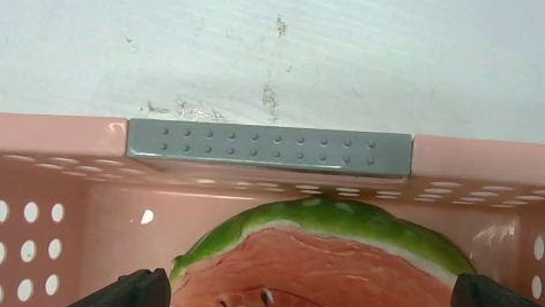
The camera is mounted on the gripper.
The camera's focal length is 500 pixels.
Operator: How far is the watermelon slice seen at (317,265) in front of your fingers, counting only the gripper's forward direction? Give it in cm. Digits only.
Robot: 2.2
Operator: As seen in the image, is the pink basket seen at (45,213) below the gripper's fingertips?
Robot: No.
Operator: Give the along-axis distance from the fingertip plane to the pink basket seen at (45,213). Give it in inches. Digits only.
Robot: 1.8
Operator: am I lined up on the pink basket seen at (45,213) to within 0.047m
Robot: No.
